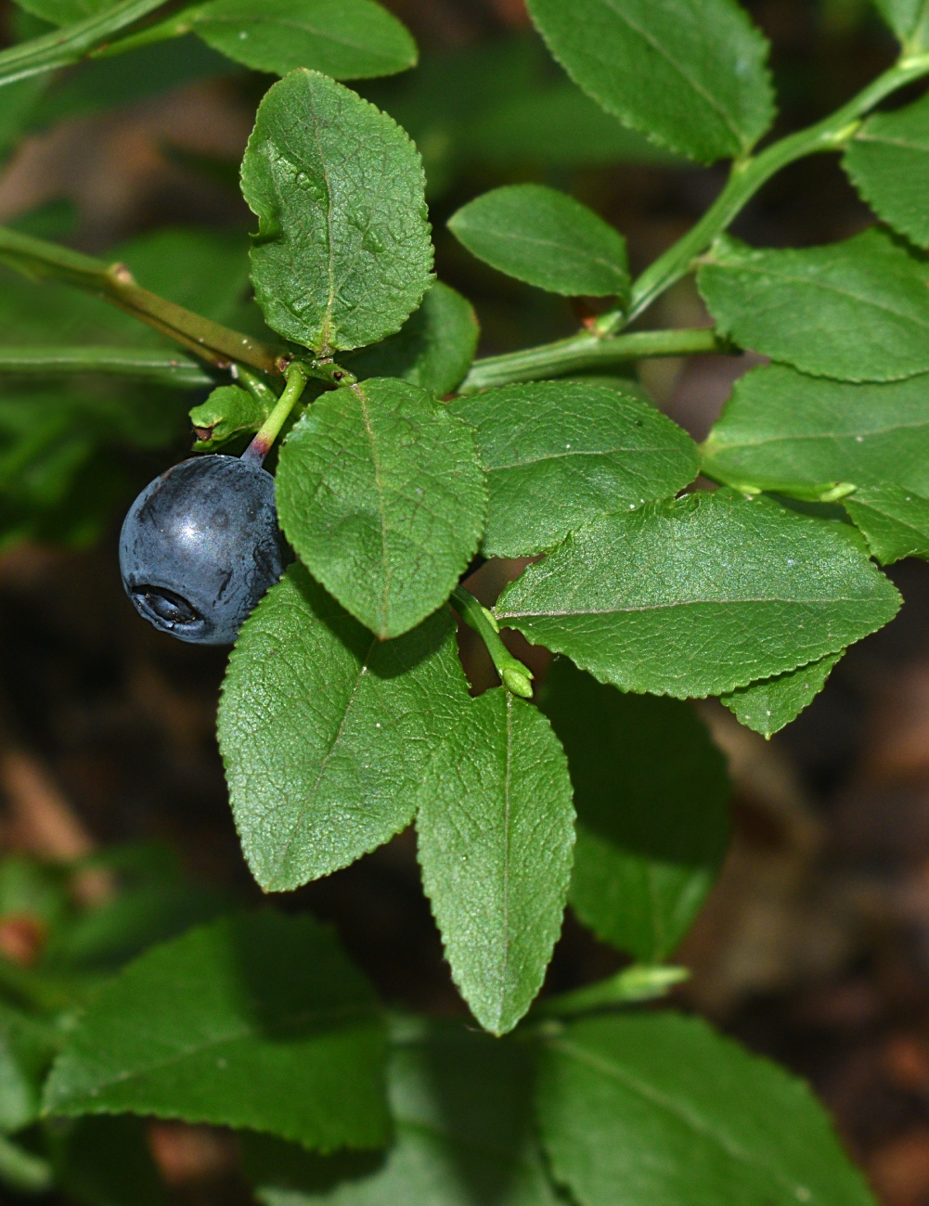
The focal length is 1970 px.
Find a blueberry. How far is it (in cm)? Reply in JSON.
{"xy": [201, 547], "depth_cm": 9.2}
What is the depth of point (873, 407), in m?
0.108
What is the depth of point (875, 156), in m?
0.117
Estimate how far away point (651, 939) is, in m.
0.153
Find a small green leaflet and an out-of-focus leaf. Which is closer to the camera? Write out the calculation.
Small green leaflet: pixel (698, 594), depth ≈ 9.6 cm
Out-of-focus leaf: pixel (234, 1036), depth ≈ 13.7 cm
Comparison: 9.6 < 13.7
Closer to the camera: small green leaflet
